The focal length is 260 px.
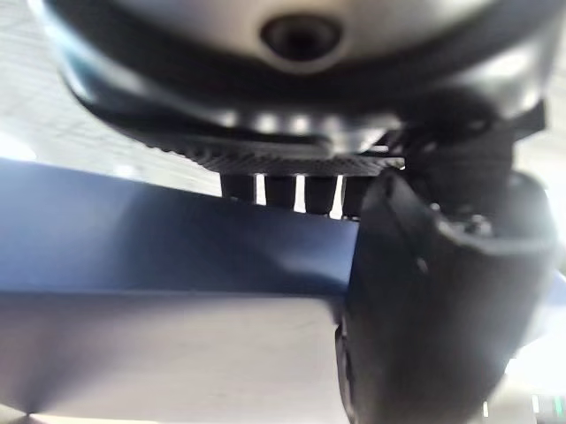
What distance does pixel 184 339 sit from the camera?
8.3 centimetres

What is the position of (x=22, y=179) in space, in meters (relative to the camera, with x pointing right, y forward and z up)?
(-0.068, 0.066, 0.012)

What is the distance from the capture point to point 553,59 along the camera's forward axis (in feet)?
0.128

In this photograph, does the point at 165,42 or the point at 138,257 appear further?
the point at 138,257

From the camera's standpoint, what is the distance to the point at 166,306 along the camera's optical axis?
68 millimetres

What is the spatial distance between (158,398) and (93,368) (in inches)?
1.60

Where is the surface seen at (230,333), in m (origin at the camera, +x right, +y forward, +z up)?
(-0.020, 0.082, -0.033)

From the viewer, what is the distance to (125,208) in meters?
0.070

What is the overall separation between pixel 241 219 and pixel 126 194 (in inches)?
1.26

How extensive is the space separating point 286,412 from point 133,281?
0.130 m

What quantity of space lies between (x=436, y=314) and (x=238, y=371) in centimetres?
8.4

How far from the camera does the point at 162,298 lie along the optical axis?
0.212ft

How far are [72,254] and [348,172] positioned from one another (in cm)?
7.5

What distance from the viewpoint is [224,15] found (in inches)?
1.44

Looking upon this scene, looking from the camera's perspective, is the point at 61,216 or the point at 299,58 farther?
the point at 61,216

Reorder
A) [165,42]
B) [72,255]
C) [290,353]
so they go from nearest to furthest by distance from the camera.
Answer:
[165,42], [72,255], [290,353]

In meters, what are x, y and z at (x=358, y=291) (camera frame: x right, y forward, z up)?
(0.016, 0.066, -0.016)

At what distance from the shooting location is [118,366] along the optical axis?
0.093 meters

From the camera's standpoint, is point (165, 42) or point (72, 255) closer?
point (165, 42)

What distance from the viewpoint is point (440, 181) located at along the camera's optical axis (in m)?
0.048

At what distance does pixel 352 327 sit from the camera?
0.230ft

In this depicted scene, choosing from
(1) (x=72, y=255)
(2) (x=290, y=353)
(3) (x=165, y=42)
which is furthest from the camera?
(2) (x=290, y=353)

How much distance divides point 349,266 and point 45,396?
5.60 inches
